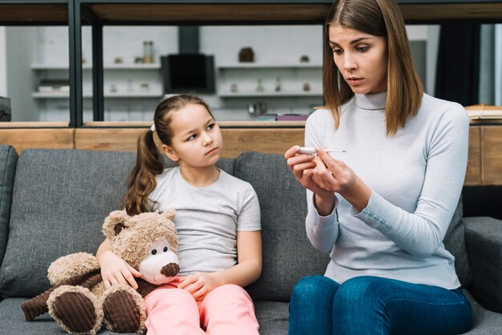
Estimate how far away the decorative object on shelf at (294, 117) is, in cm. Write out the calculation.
Edges: (276, 117), (307, 117)
Actual span ≈ 11.6 cm
Apparent span = 307 − 276 = 31 px
Focal length ≈ 540 px
Depth = focal length × actual span ÷ apparent span = 540 × 11.6 ÷ 31 = 202.1 cm
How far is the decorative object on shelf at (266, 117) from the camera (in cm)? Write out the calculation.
Edges: (256, 117), (277, 117)
Actual span ≈ 7.7 cm
Apparent span = 277 − 256 = 21 px
Depth = focal length × actual span ÷ apparent span = 540 × 7.7 ÷ 21 = 198.0 cm
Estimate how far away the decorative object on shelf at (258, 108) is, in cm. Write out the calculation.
Edges: (247, 108), (267, 108)
Actual span ≈ 19.5 cm
Apparent span = 267 − 247 = 20 px
Depth = focal length × actual span ÷ apparent span = 540 × 19.5 ÷ 20 = 526.5 cm
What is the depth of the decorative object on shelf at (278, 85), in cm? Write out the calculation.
Edges: (278, 77), (278, 92)
Actual span ≈ 17.5 cm
Apparent span = 92 − 77 = 15 px
Depth = focal length × actual span ÷ apparent span = 540 × 17.5 ÷ 15 = 630.0 cm
